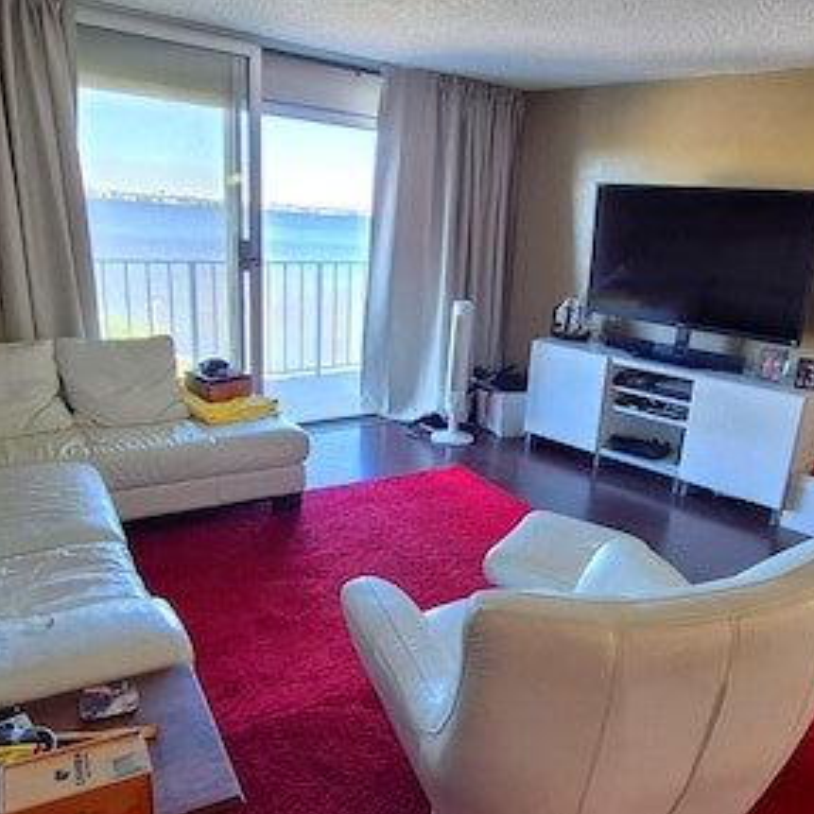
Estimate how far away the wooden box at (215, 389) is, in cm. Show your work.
Edge pixels: (186, 388), (252, 387)
Actual span ≈ 29.8 cm
Span in the image = sqrt((252 - 186)^2 + (388 - 387)^2) = 66 px
Focal length ≈ 730 px
Depth = focal length * actual span / span in the image = 730 * 29.8 / 66 = 329.6 cm
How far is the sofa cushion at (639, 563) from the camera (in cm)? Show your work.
Edge pixels: (576, 583), (689, 583)
Actual span ≈ 28.2 cm
Span in the image = 689 - 576 = 113 px
Depth = focal length * actual span / span in the image = 730 * 28.2 / 113 = 182.2 cm
